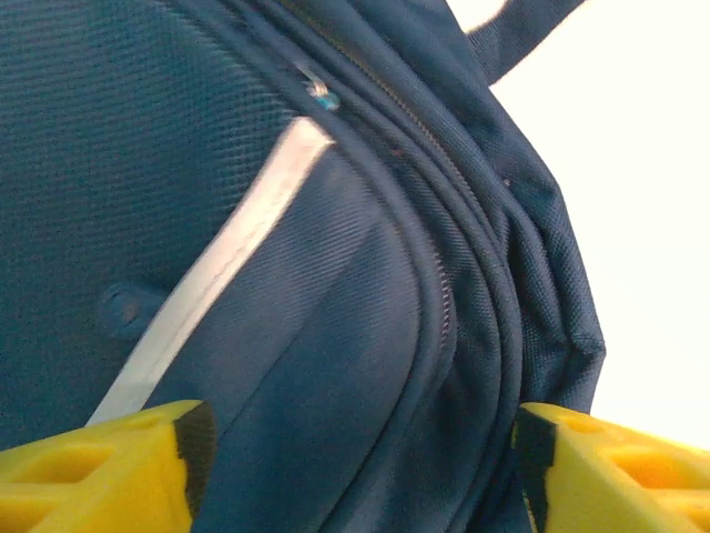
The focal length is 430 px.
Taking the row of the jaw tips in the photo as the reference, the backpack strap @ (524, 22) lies above it.
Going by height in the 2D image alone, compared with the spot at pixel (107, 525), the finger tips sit higher.
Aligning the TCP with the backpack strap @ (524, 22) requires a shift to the right.
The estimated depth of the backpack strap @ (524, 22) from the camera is 17 cm.
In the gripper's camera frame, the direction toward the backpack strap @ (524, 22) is up.
